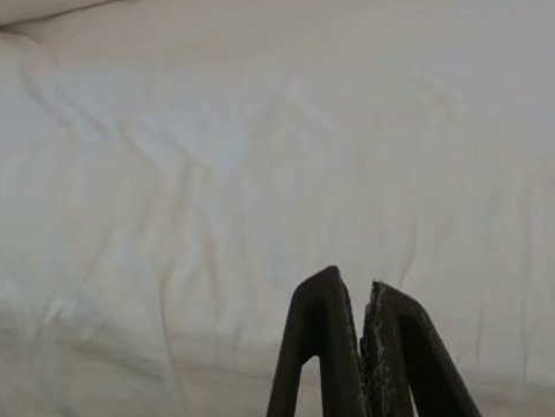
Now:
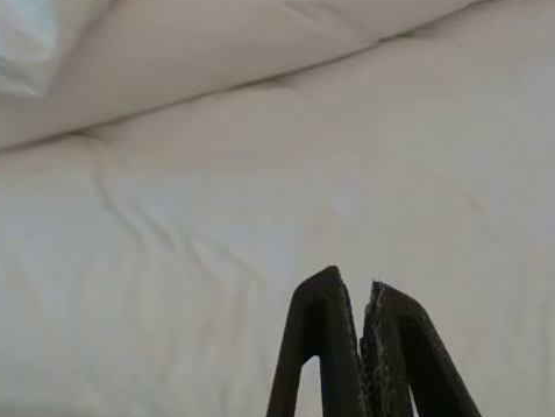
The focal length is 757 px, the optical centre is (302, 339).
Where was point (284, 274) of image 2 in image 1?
[234, 161]
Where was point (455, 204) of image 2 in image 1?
[422, 95]
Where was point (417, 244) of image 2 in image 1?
[381, 130]
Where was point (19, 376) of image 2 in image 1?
out of view
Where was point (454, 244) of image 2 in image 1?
[422, 130]
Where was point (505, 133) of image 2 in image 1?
[474, 32]
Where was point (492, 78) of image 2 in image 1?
out of view
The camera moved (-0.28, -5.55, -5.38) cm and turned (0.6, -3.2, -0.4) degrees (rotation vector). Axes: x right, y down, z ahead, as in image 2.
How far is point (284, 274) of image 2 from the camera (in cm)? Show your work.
Match in image 1: (234, 161)
Lens distortion: small
Corrected for the turn = (234, 161) rotated by (-0.6, 3.2, 0.4) degrees = (278, 170)
Disparity in y = 170 - 274 = -104 px
Pixels from centre = 170 - 339 = -169 px
Depth = (focal length × move down - pixels from centre × move ahead) / disparity = (757 × (-5.55) - (-169) × (-5.38)) / (-104) = (-4201.35 - 909.22) / (-104) = -5110.57 / (-104) = 49.1 cm
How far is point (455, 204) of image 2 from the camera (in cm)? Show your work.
Match in image 1: (422, 95)
Lens distortion: small
Corrected for the turn = (422, 95) rotated by (-0.6, 3.2, 0.4) degrees = (467, 102)
Disparity in y = 102 - 204 = -102 px
Pixels from centre = 102 - 339 = -237 px
Depth = (focal length × move down - pixels from centre × move ahead) / disparity = (757 × (-5.55) - (-237) × (-5.38)) / (-102) = (-4201.35 - 1275.06) / (-102) = -5476.41 / (-102) = 53.7 cm
